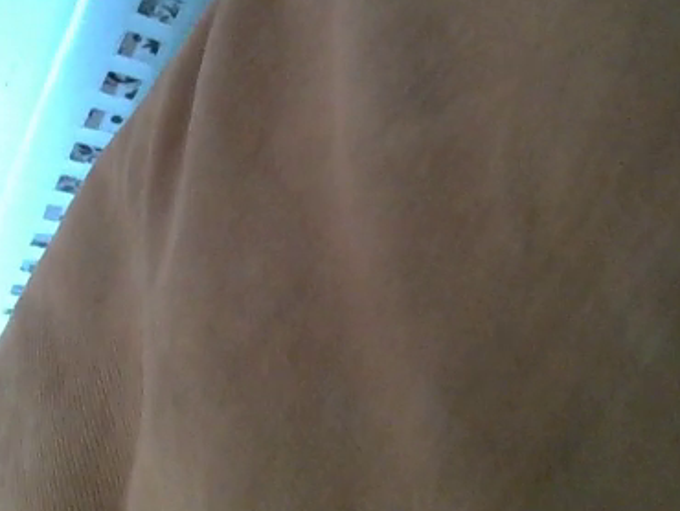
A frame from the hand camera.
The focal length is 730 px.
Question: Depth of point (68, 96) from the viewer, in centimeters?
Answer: about 16.9 centimeters

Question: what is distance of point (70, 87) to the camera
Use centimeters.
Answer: about 16.7 centimeters

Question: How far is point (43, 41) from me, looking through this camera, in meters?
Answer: about 0.158 meters

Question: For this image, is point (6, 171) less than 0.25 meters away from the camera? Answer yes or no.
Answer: yes

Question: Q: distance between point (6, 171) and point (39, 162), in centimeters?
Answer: about 1.1 centimeters

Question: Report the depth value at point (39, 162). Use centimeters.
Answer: about 18.4 centimeters

